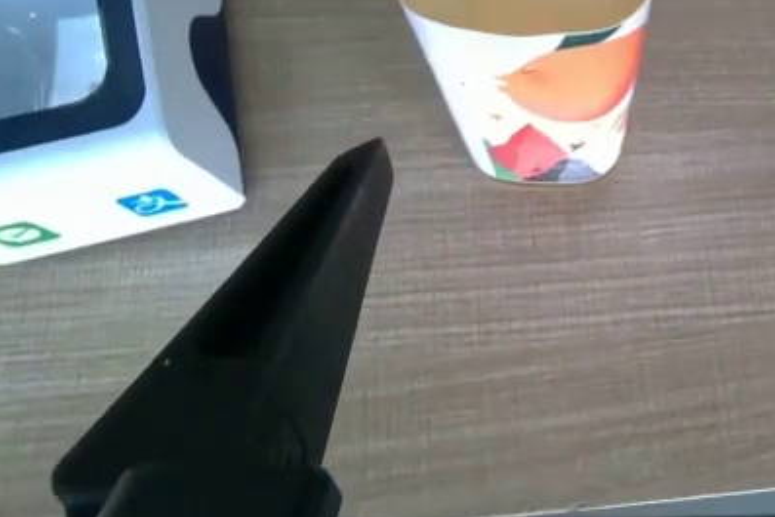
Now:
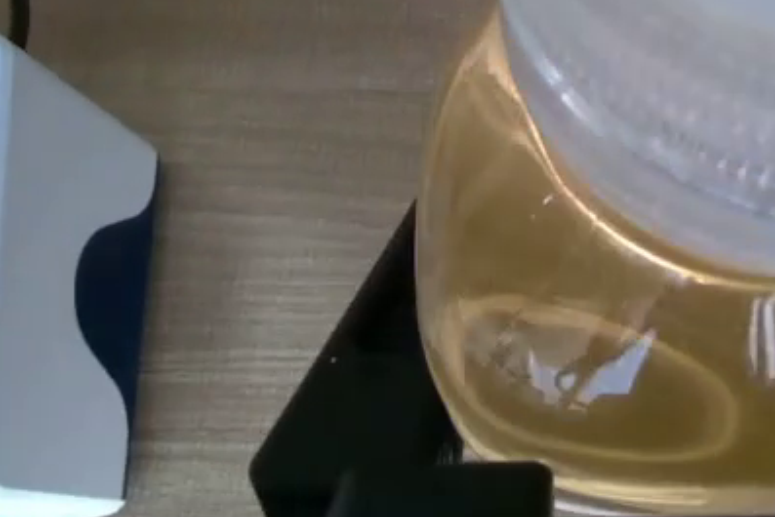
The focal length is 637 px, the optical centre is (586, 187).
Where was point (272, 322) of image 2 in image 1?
[323, 87]
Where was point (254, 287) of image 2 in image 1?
[307, 65]
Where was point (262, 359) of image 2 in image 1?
[317, 113]
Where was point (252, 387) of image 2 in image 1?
[313, 131]
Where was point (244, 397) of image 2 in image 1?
[312, 136]
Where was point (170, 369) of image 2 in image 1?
[260, 124]
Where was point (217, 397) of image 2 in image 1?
[293, 137]
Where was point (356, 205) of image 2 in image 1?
[372, 4]
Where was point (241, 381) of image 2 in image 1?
[308, 126]
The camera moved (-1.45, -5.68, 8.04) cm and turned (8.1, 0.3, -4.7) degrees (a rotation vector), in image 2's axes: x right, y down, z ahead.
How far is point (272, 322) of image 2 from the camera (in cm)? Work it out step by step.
Match in image 1: (323, 87)
Lens distortion: small
With the camera's turn undone = (323, 87) rotated by (-8.1, -0.3, 4.7) degrees = (328, 157)
Disparity in y = 157 - 322 = -165 px
Pixels from centre = 157 - 187 = -30 px
Depth = (focal length * move down - pixels from centre * move ahead) / disparity = (637 * (-5.68) - (-30) * 8.04) / (-165) = (-3618.16 - (-241.2)) / (-165) = -3376.96 / (-165) = 20.5 cm
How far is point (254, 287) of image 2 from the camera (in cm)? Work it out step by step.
Match in image 1: (307, 65)
Lens distortion: small
With the camera's turn undone = (307, 65) rotated by (-8.1, -0.3, 4.7) degrees = (316, 134)
Disparity in y = 134 - 287 = -153 px
Pixels from centre = 134 - 187 = -53 px
Depth = (focal length * move down - pixels from centre * move ahead) / disparity = (637 * (-5.68) - (-53) * 8.04) / (-153) = (-3618.16 - (-426.12)) / (-153) = -3192.04 / (-153) = 20.9 cm
